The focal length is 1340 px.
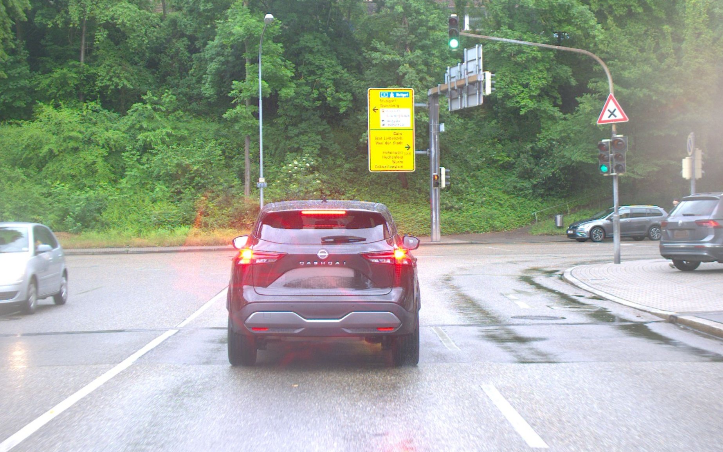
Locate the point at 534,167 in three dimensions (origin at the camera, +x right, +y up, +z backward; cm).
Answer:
(832, 279, -6457)

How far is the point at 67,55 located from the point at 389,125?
21.0 m

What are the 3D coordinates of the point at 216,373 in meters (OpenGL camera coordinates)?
(-1.33, -1.34, -12.32)

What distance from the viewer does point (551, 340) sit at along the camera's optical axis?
15791mm

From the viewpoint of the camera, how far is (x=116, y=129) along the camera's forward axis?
61.3 meters

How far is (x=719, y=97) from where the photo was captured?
204 ft

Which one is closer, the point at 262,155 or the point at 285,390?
the point at 285,390

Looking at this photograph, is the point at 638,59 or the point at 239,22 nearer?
the point at 638,59

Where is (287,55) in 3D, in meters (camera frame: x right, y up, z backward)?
(-3.25, 7.44, -59.03)

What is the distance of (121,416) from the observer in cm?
990

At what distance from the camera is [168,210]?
58445 millimetres

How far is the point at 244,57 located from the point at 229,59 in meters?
0.73

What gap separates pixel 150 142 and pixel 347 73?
9.77m

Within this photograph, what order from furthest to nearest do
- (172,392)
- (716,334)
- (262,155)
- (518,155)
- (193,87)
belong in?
1. (193,87)
2. (518,155)
3. (262,155)
4. (716,334)
5. (172,392)

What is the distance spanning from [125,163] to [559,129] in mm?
20846

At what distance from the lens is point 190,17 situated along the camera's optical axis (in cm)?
7233

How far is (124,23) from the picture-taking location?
73.5 metres

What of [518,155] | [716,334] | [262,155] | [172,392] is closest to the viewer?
[172,392]

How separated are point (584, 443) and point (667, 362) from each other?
484cm

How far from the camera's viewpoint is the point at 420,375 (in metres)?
12.4

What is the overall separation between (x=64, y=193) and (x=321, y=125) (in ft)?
40.1

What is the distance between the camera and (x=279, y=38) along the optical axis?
5916 centimetres

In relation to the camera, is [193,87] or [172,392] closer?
[172,392]
